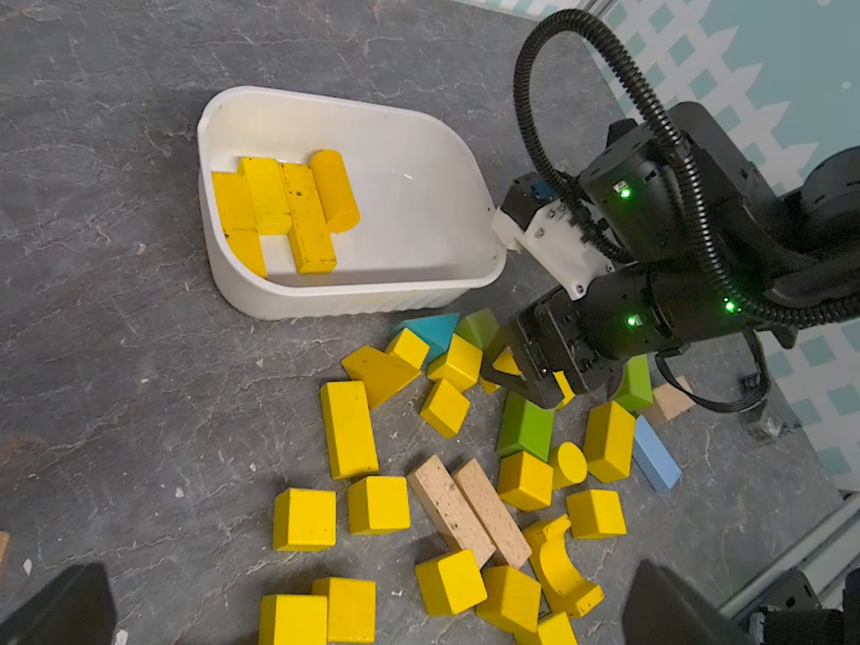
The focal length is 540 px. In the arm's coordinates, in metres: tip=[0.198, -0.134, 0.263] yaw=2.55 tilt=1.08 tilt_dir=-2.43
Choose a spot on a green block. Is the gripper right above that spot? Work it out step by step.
Green block: at (526, 428)
Spot straight below the gripper: (152, 633)
Offset right in the image: about 0.254 m
Offset up in the image: about 0.131 m
Image right, in the arm's axes = (cos(yaw), sin(yaw)) = (cos(2.55), sin(2.55)) = (-0.830, 0.558)
Image up, in the arm's axes = (-sin(yaw), cos(yaw)) = (-0.558, -0.830)
Move = offset right * image right + offset up * image up = 0.254 * (-0.830, 0.558) + 0.131 * (-0.558, -0.830) = (-0.284, 0.033) m
New position = tip + move = (0.198, -0.134) + (-0.284, 0.033) = (-0.086, -0.101) m
Distance to move = sqrt((-0.284)^2 + 0.033^2) = 0.286 m
Lined up (within 0.02 m)? 0.286 >= 0.02, so no
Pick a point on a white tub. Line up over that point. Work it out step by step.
White tub: at (418, 252)
Spot straight below the gripper: (152, 633)
Offset right in the image: about 0.179 m
Offset up in the image: about 0.280 m
Image right, in the arm's axes = (cos(yaw), sin(yaw)) = (cos(2.55), sin(2.55)) = (-0.830, 0.558)
Image up, in the arm's axes = (-sin(yaw), cos(yaw)) = (-0.558, -0.830)
Move = offset right * image right + offset up * image up = 0.179 * (-0.830, 0.558) + 0.280 * (-0.558, -0.830) = (-0.305, -0.133) m
New position = tip + move = (0.198, -0.134) + (-0.305, -0.133) = (-0.107, -0.267) m
Distance to move = sqrt((-0.305)^2 + (-0.133)^2) = 0.333 m
Lined up already (within 0.02 m)? 0.333 >= 0.02, so no
